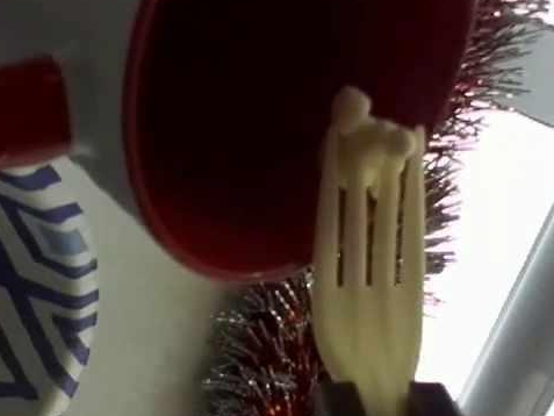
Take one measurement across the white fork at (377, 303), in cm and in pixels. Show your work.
True span ≈ 2.2 cm
Edges: (311, 300), (422, 306)
Apparent span = √((422 - 311)² + (306 - 300)²) = 111 px
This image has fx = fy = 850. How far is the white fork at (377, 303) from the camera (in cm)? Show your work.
Depth = focal length × true span / apparent span = 850 × 2.2 / 111 = 16.8 cm
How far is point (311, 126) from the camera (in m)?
0.21
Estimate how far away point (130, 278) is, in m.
0.31
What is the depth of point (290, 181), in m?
0.21
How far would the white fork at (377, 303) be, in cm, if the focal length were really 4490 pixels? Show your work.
Depth = focal length × true span / apparent span = 4490 × 2.2 / 111 = 89.0 cm
